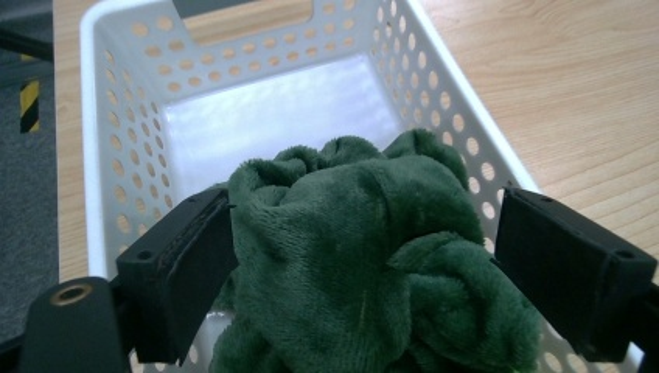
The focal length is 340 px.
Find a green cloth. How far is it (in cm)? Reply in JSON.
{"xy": [367, 291], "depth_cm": 11.0}
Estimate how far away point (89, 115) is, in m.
0.15
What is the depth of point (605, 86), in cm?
24.8
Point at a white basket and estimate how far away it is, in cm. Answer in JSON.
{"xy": [193, 108], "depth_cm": 23.8}
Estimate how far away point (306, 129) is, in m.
0.23
